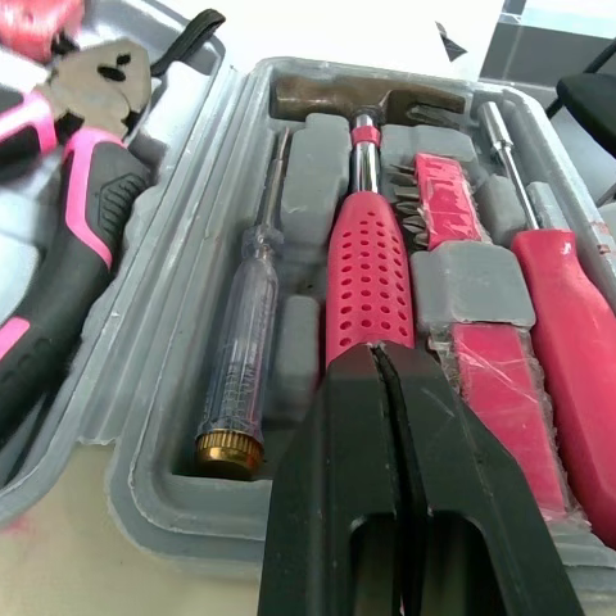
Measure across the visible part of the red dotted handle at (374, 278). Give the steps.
Actual size ≈ 2.0 cm
Edges: (329, 278), (410, 278)
Apparent size = 410 - 329 = 81 px
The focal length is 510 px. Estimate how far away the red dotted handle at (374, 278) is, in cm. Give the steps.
Depth = focal length × actual size / apparent size = 510 × 2.0 / 81 = 12.6 cm
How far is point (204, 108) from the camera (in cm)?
15.4
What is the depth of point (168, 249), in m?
0.11
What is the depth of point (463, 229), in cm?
14.0
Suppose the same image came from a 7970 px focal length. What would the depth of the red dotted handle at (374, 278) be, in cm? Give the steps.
Depth = focal length × actual size / apparent size = 7970 × 2.0 / 81 = 196.8 cm
